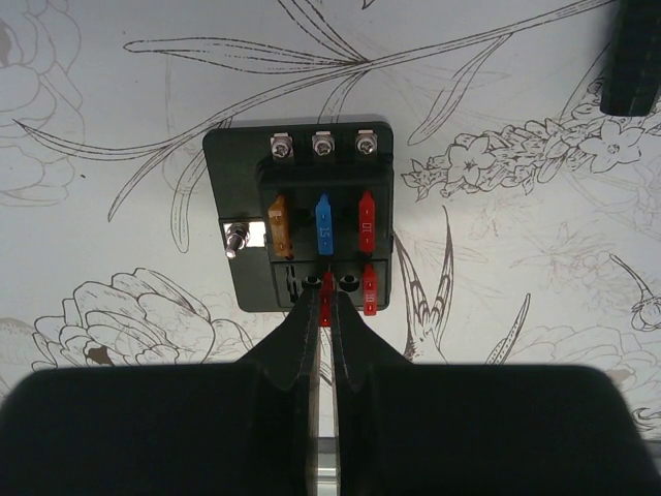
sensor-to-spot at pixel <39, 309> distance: 0.205 metres
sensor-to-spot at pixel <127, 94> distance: 0.146 metres
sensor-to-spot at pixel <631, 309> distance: 0.187 metres
